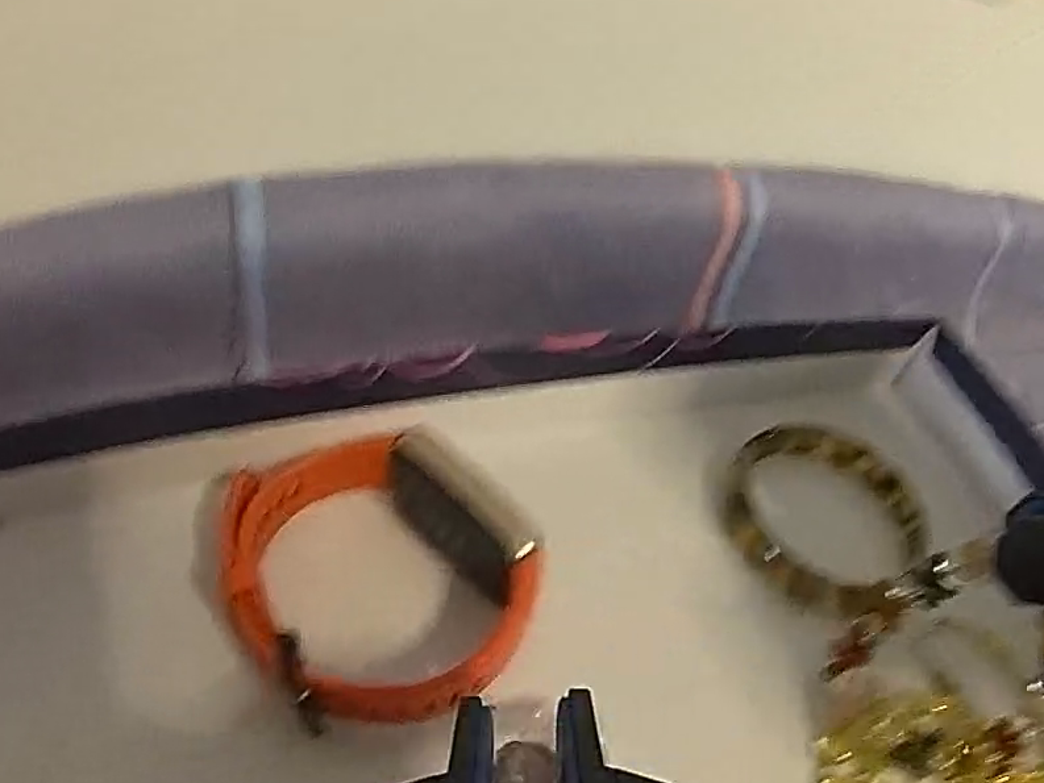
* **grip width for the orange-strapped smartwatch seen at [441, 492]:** 6.5 centimeters
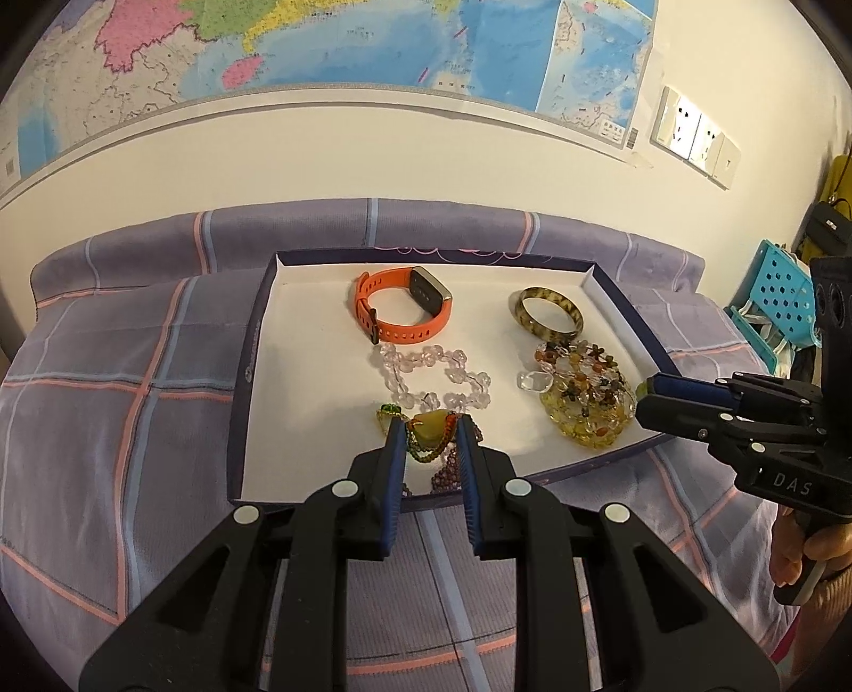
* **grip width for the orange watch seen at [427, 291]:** 6.6 centimeters
